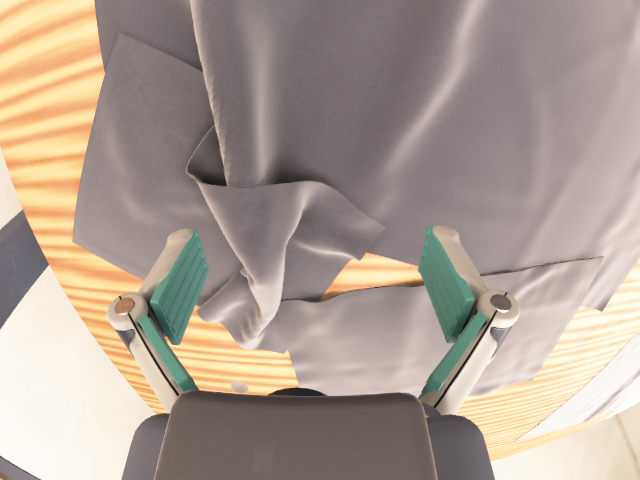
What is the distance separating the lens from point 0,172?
2.244ft

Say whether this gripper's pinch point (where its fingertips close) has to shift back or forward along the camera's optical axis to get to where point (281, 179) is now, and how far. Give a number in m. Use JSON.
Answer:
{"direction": "forward", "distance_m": 0.071}

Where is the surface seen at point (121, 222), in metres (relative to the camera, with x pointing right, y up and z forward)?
(-0.166, 0.015, 0.230)

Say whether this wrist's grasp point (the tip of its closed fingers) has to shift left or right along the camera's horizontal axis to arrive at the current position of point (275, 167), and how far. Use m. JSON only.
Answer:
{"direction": "left", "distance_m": 0.025}

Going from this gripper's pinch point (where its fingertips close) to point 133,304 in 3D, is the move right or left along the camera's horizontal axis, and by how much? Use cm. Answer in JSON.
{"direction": "left", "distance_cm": 5.7}

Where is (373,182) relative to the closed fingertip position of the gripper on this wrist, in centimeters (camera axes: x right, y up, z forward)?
(3.9, 4.2, 7.1)

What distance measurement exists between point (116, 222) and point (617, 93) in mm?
434

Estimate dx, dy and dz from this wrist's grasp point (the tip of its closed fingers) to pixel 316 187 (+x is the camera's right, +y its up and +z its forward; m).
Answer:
(0.001, 0.039, 0.071)

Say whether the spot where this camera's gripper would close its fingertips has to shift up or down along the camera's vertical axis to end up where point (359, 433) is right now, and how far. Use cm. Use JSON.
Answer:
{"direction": "down", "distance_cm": 1.7}

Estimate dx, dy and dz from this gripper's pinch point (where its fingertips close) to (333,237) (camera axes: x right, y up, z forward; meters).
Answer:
(0.013, 0.006, 0.093)

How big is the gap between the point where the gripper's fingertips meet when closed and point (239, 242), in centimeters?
6.3

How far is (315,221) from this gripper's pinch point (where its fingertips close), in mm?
93

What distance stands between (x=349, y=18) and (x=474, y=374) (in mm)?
183

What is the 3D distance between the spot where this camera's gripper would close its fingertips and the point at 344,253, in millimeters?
99

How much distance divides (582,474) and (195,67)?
357.9 cm

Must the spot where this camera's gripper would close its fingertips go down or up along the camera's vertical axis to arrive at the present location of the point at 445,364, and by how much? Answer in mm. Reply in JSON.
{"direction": "down", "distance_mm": 28}

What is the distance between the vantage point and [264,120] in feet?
0.553

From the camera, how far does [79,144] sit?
7.46 inches

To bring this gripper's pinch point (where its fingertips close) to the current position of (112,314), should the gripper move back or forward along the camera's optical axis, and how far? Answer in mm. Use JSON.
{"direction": "back", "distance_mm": 50}

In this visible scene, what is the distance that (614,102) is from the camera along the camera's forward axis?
164 millimetres
